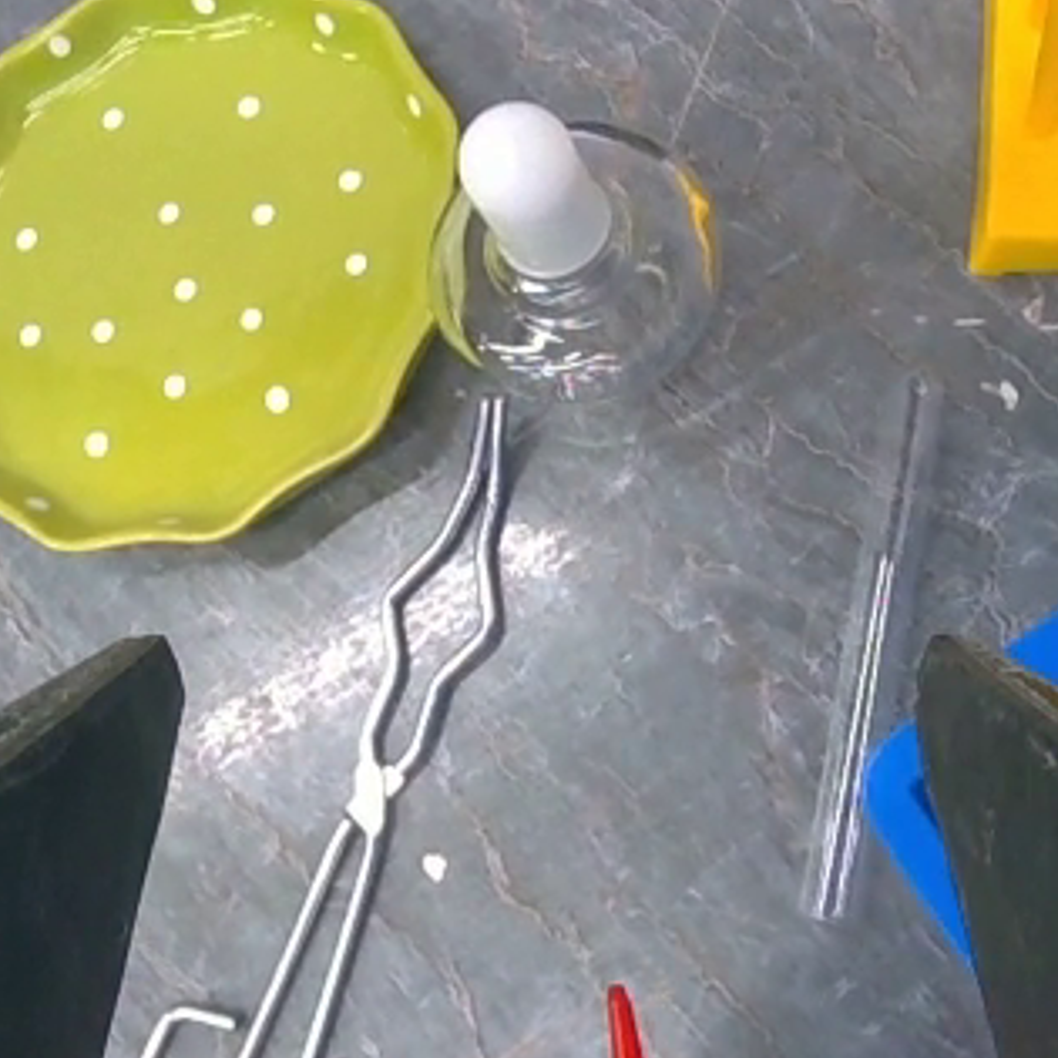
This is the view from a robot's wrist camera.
If the camera photo were rotated 360 degrees, which side of the white-capped flask would the thin loose tube appear on: right or left?
right

A case fits the white-capped flask snugly. Would there be room to spare if the yellow-green plate located at 169,246 were put in it instead?
no

Suppose the yellow-green plate located at 169,246 gets the label 'larger item' and the white-capped flask gets 'smaller item'. Is that labeling mistaken?
no

With y measured downward from the top of the image, whose center has the lower y number, the thin loose tube or the white-capped flask?
the white-capped flask

If the image were displayed upside down on a monitor, which of the white-capped flask or the thin loose tube would a viewer see further down the screen?
the white-capped flask

Should I tell a person facing the camera to turn to their right from the thin loose tube to find the white-capped flask?
yes

